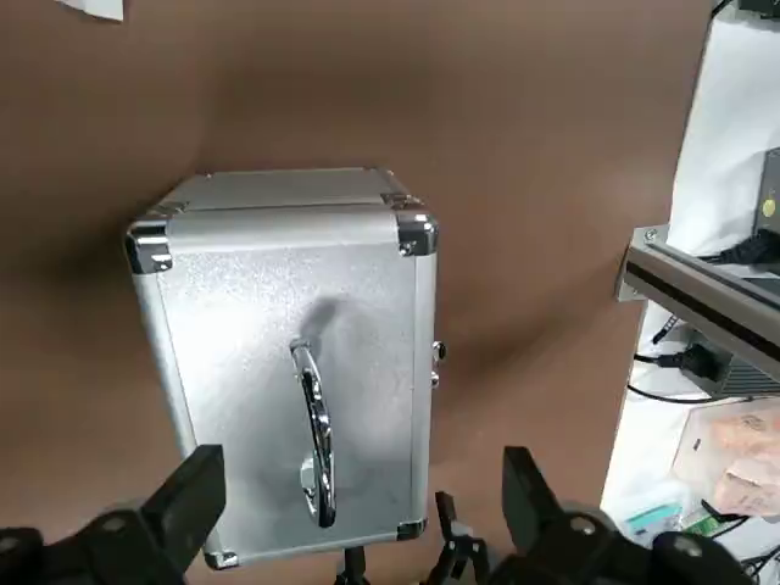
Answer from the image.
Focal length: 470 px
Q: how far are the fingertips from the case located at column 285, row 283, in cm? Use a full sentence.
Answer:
Measured at the fingertips, my distance to the case located at column 285, row 283 is 11.5 cm.
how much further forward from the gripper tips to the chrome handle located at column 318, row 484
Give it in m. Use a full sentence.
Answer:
Projected onto the approach axis, the distance from the fingertips to the chrome handle located at column 318, row 484 comes to 0.082 m.
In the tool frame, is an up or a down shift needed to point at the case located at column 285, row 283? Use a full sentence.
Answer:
To aim directly at the case located at column 285, row 283, the end effector must shift, in its own frame, up.
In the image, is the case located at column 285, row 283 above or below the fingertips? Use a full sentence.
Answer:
In the image, the case located at column 285, row 283 is above the fingertips.
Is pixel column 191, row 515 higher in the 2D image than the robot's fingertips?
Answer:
No.
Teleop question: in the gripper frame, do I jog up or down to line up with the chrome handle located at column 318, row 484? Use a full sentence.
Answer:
In the gripper's own frame, the vertical direction toward the chrome handle located at column 318, row 484 is down.
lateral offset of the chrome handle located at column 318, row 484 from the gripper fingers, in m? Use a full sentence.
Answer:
I need to move sideways to line up with the chrome handle located at column 318, row 484, and the move is 0.031 m to the left.
